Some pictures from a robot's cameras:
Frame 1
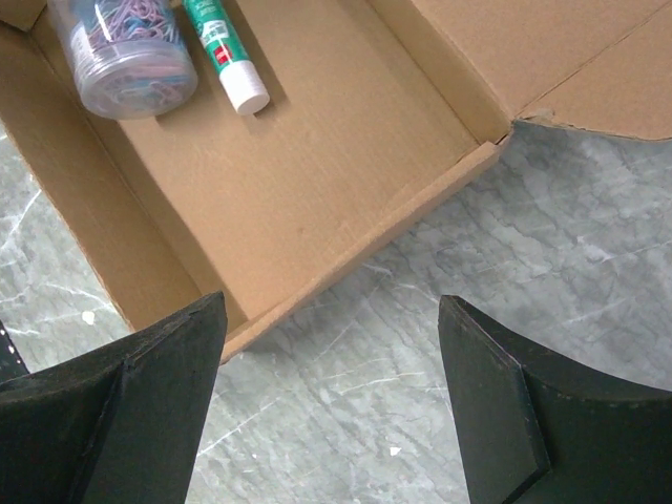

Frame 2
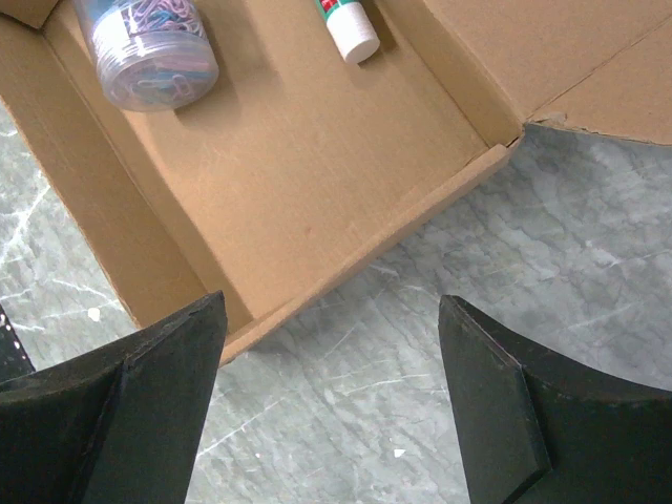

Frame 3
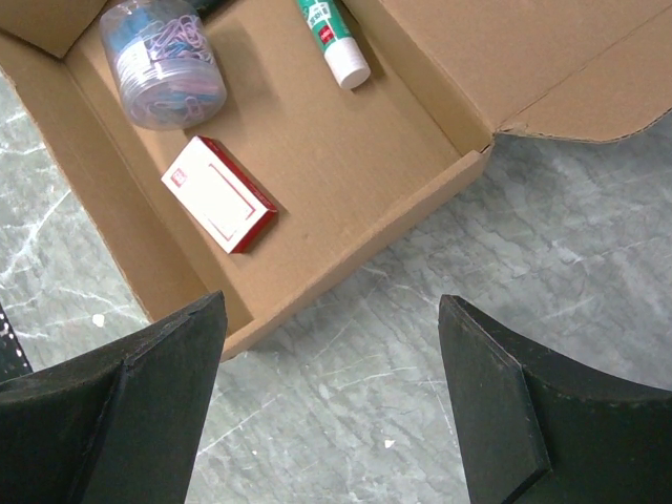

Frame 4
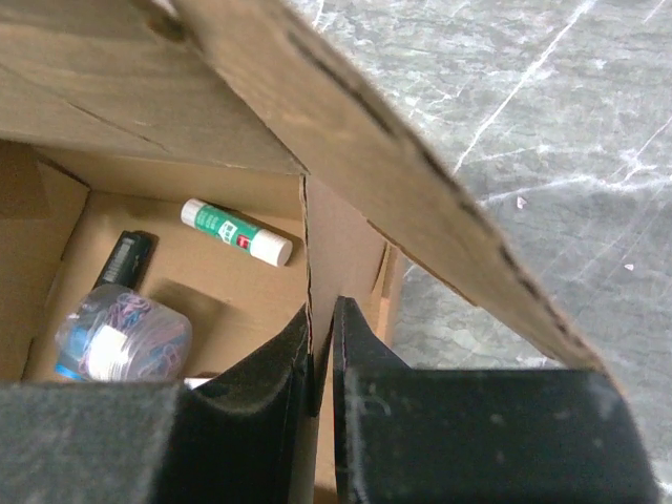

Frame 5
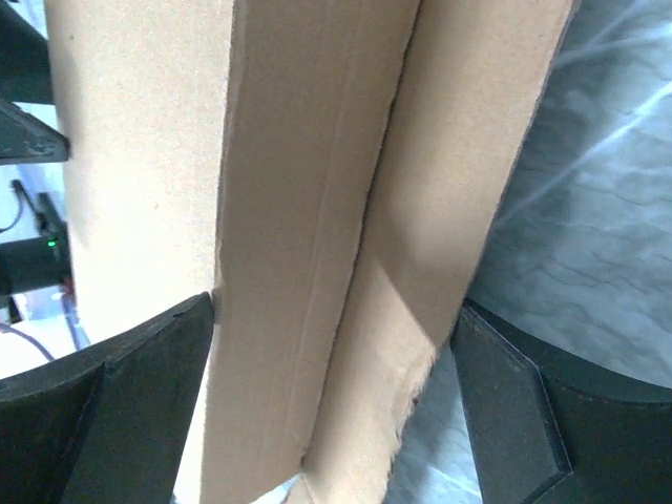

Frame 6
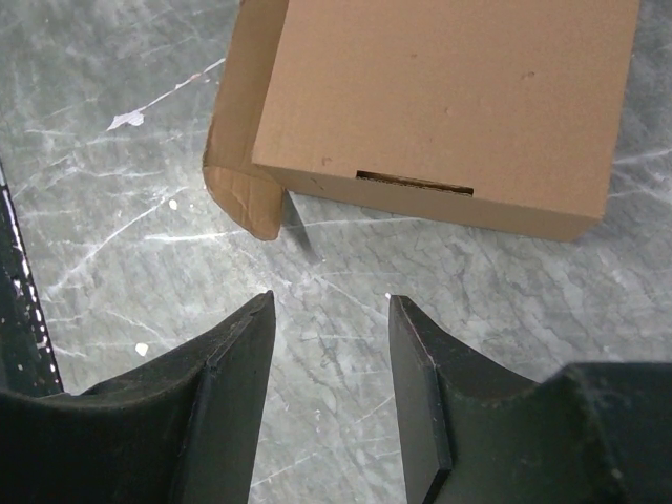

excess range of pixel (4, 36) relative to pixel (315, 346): 0.106 m
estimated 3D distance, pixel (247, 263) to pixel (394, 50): 0.166 m
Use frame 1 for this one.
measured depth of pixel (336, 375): 0.258 m
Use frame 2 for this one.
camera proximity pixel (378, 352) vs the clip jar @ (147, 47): the clip jar @ (147, 47)
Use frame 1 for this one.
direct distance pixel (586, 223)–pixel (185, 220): 0.218 m
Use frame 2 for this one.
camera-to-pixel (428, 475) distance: 0.247 m
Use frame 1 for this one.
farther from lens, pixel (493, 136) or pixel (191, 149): pixel (191, 149)
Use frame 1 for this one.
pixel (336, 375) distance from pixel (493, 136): 0.152 m
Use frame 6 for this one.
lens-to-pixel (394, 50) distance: 0.239 m
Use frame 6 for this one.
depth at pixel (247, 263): 0.317 m
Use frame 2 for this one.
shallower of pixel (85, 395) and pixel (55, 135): pixel (85, 395)
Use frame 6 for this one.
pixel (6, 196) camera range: 0.380 m
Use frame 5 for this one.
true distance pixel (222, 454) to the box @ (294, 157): 0.122 m
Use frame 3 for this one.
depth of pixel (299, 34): 0.281 m
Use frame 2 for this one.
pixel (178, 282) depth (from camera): 0.262 m
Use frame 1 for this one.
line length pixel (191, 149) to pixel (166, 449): 0.202 m
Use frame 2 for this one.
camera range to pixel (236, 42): 0.257 m
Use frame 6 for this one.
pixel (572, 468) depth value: 0.035 m
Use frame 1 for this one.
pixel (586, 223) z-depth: 0.210 m
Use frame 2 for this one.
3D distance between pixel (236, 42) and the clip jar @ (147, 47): 0.058 m
